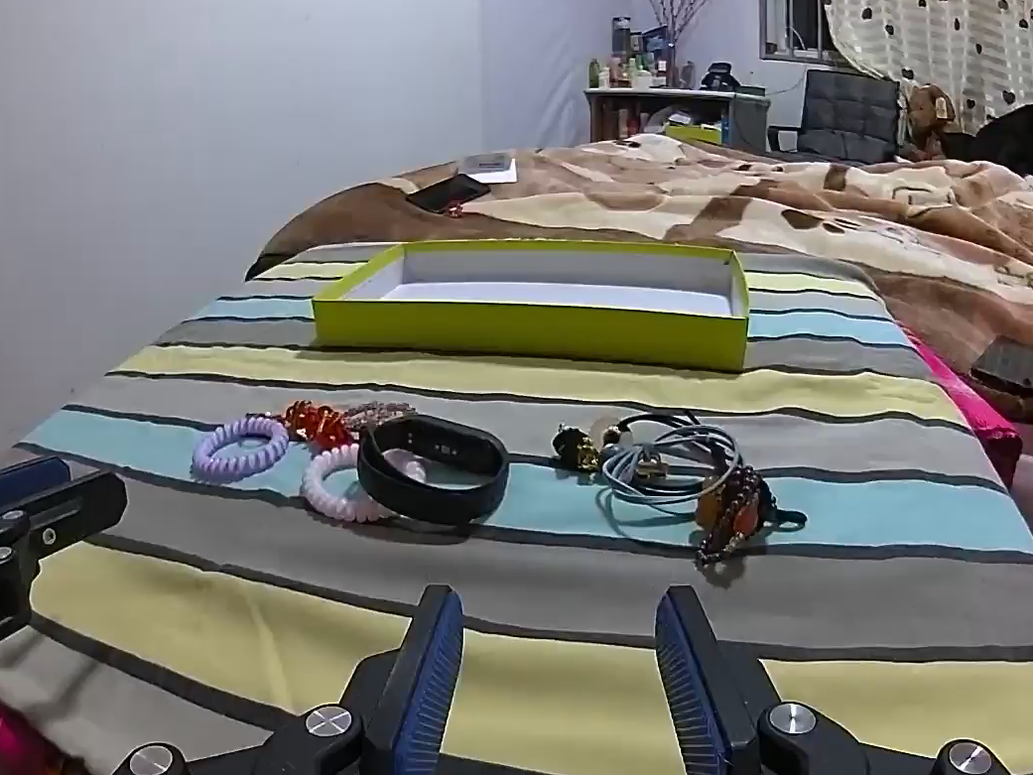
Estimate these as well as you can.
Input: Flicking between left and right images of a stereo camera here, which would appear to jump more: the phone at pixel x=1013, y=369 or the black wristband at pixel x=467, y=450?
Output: the black wristband
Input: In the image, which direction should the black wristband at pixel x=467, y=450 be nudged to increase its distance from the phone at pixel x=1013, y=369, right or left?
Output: left
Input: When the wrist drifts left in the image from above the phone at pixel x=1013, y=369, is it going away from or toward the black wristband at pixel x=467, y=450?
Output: toward
